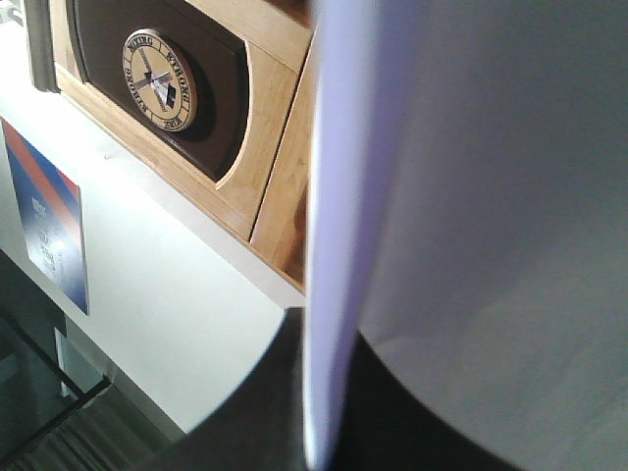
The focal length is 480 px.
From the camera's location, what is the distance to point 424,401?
0.327m

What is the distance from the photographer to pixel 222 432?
0.067m

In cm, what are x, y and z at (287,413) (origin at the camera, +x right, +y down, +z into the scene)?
(-0.4, 2.9, 7.3)

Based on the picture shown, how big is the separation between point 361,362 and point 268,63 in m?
0.679

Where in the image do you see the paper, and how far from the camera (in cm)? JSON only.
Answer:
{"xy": [472, 195], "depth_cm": 37.4}

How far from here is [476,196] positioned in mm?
373

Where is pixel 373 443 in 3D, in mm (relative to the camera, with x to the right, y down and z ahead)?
(8, 29, 65)

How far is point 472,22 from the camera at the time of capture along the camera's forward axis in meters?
0.335

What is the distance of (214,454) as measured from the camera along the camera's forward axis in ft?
0.200

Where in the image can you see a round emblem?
(160,68)

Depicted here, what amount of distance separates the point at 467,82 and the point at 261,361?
0.997 feet

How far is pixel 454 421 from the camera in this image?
13.74 inches

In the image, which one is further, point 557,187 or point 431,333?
point 431,333

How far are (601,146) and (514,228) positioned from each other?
0.081 m

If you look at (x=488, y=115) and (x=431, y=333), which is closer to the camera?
(x=488, y=115)

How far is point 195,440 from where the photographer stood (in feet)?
0.214

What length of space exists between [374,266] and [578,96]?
0.214m

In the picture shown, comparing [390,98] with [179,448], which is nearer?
[179,448]

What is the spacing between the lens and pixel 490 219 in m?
0.377
